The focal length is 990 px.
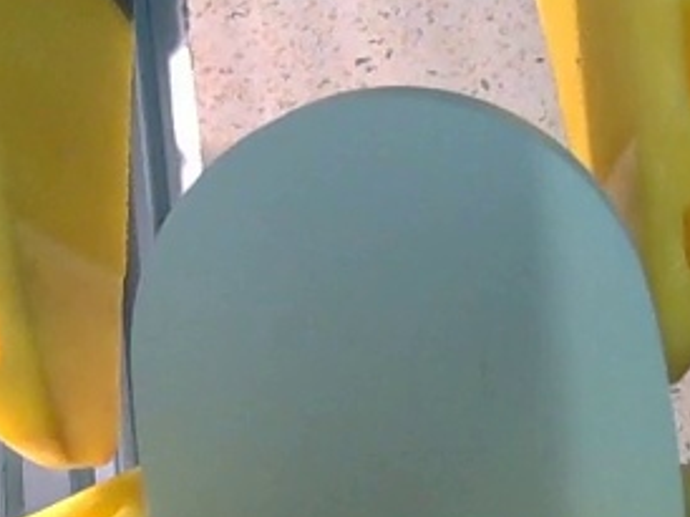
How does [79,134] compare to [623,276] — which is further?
[79,134]

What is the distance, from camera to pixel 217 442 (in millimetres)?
75

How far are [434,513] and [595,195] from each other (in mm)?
25

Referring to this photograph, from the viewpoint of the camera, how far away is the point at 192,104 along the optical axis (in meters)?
0.373

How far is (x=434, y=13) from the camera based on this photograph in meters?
0.341

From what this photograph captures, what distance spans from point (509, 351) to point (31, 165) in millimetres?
46

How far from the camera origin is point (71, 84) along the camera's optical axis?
10.0 cm

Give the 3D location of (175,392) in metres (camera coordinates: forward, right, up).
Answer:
(0.076, -0.012, -0.010)

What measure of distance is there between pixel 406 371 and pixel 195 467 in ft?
0.057

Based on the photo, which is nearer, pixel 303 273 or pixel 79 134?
pixel 303 273

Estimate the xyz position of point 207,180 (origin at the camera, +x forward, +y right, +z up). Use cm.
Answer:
(7.3, -1.0, 0.6)

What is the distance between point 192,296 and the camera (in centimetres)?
7.5

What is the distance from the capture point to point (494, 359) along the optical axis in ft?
0.233

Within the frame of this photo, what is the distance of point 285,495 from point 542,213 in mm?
28

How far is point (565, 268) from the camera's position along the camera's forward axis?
7.0 centimetres

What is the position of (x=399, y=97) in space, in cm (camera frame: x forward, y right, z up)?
(7.0, 0.4, 1.2)

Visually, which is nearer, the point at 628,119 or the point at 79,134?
the point at 628,119

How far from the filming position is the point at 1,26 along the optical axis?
86 millimetres

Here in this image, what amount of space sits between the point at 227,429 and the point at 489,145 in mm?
28

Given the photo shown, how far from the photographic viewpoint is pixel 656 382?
0.070 metres
